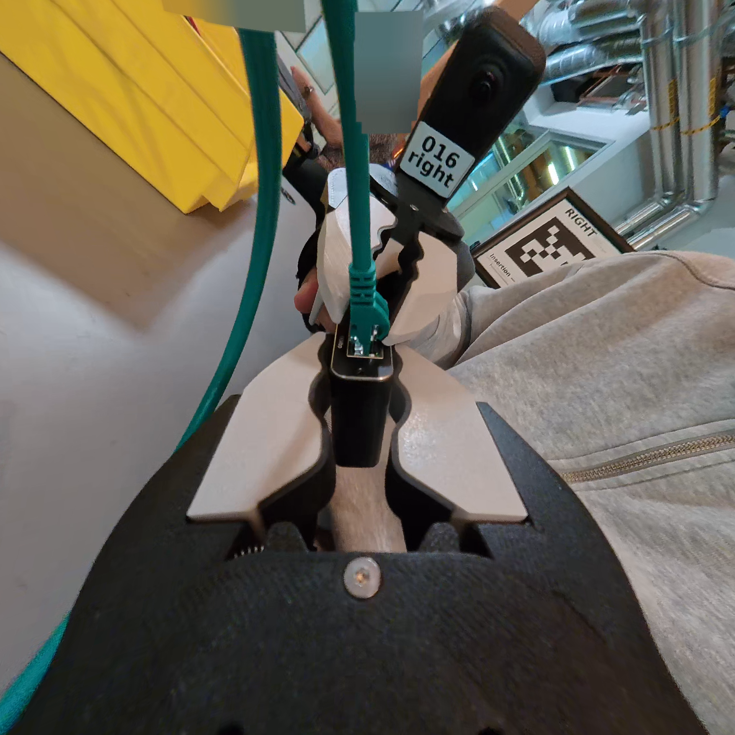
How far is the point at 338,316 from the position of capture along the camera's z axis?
110 mm

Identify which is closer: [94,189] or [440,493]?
[440,493]

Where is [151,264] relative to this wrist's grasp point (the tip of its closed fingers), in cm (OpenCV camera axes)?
(-13.6, -5.6, 5.2)

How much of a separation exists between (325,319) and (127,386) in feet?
0.388

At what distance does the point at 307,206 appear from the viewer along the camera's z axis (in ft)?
1.872

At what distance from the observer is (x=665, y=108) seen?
6.601ft

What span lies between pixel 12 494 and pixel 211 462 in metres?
0.081

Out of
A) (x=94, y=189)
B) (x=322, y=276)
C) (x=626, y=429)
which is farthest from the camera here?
(x=626, y=429)

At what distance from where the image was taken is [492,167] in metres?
4.991

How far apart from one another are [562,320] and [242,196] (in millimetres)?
329

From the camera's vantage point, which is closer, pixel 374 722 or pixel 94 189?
pixel 374 722

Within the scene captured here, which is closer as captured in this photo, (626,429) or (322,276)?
(322,276)

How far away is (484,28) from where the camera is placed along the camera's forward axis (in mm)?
140

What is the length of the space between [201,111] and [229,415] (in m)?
0.231

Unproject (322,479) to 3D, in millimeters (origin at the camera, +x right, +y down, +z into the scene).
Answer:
(-10, 26, 72)

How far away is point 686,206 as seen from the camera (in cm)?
229.4

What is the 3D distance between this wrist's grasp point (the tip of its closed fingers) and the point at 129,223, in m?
0.183

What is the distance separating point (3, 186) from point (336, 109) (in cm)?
588.2

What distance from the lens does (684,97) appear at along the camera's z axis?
1.858m

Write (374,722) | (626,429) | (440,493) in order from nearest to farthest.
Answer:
(374,722) < (440,493) < (626,429)

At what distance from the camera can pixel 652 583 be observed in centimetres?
15.6

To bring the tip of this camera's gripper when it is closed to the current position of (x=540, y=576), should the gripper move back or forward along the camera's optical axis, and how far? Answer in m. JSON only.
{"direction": "back", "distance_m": 0.091}

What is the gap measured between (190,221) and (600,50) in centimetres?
381.1

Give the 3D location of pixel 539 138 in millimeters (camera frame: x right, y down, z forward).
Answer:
(1827, -2438, 3281)

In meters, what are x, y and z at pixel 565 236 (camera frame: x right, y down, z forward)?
(0.495, -0.326, 0.769)

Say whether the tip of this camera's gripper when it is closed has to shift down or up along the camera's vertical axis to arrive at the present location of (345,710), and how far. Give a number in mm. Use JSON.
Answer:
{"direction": "down", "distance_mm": 51}

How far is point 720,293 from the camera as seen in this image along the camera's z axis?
24.7cm
